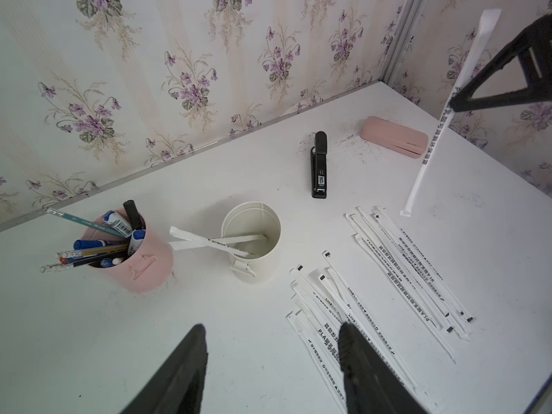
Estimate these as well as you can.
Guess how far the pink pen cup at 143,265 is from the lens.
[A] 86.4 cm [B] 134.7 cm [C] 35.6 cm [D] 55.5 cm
C
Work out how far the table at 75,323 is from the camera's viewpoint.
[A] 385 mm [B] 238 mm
A
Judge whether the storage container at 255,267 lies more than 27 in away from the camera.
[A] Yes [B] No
B
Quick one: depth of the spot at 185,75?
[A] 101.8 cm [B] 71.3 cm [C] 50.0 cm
C
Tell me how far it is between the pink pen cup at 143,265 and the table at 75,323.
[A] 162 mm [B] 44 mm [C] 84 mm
A
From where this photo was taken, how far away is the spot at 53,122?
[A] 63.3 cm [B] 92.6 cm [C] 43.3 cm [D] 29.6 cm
C
